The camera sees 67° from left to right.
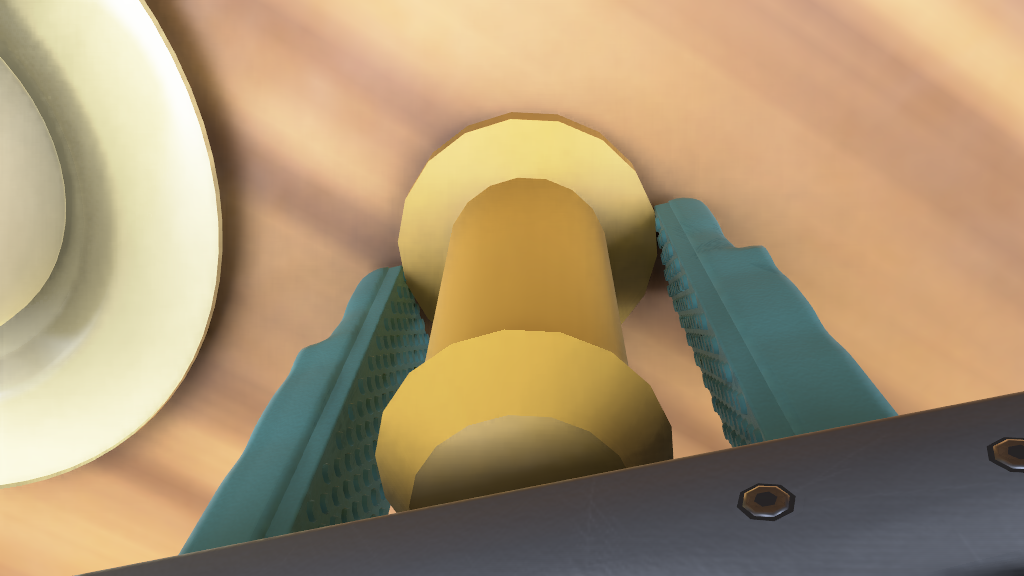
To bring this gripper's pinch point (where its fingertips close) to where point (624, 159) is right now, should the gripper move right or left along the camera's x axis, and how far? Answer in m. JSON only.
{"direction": "right", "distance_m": 0.019}

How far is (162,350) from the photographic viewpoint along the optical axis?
18.9 cm

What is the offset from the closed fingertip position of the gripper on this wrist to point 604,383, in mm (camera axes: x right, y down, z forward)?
(5, 13, -92)

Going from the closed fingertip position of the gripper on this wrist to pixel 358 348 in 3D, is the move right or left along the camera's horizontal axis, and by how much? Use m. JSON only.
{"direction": "left", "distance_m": 0.035}

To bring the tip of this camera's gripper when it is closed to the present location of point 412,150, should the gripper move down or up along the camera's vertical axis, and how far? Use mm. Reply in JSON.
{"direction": "up", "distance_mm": 30}

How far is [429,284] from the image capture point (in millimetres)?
181

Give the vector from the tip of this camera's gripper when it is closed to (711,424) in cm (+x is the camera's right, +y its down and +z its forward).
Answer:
(4.7, 3.8, 2.0)

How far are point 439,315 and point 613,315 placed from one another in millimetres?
28

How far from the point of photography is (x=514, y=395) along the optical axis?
0.295 ft

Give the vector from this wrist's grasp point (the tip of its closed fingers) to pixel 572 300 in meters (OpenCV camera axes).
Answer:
(0.003, 0.004, -0.070)

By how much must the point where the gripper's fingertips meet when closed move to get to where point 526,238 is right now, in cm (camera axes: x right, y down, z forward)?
(-0.4, -0.7, -5.1)

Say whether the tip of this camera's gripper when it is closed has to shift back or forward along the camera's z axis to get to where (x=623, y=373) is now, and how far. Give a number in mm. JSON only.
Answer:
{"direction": "back", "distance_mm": 90}

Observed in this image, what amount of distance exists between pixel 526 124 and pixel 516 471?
9.6cm

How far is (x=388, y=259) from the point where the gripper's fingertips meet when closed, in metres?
0.037

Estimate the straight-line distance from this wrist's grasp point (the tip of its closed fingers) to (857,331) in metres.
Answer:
0.082

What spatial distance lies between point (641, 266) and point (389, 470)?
0.315 ft

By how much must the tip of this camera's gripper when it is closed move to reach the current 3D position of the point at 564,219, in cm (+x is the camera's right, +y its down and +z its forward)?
(0.4, -1.1, -3.7)

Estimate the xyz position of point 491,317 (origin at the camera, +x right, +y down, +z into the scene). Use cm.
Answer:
(-0.3, 0.4, 10.9)

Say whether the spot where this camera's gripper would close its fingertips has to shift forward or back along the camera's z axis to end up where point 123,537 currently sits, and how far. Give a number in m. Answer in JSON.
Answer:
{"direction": "forward", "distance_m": 0.040}

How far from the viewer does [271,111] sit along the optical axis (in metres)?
0.175
